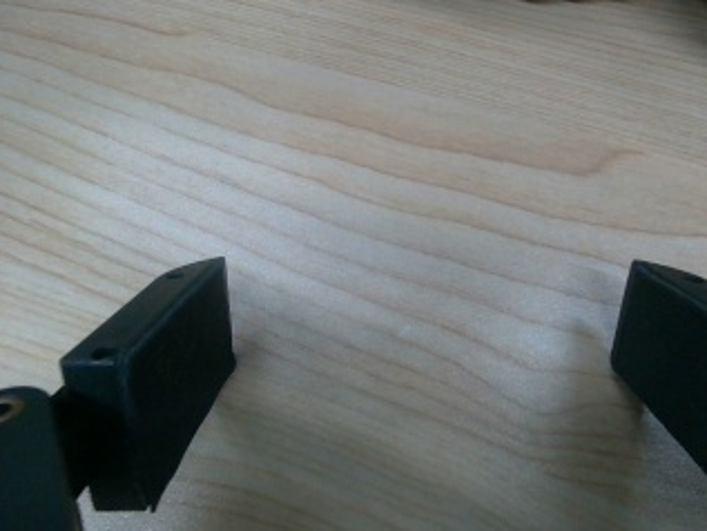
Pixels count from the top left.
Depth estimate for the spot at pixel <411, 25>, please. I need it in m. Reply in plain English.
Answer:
Measured from the camera, the spot at pixel <411, 25> is 0.150 m away.
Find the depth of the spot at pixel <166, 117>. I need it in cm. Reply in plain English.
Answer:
The spot at pixel <166, 117> sits 13.7 cm from the camera.
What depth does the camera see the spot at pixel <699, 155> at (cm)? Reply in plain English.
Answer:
The spot at pixel <699, 155> appears at a camera distance of 12.3 cm.
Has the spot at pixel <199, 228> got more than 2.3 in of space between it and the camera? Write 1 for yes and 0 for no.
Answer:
1
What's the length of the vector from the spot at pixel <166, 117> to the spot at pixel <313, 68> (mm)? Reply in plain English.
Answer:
In the real scene, the spot at pixel <166, 117> and the spot at pixel <313, 68> are separated by 44 mm, point to point.
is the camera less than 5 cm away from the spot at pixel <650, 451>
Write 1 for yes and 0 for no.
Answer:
0
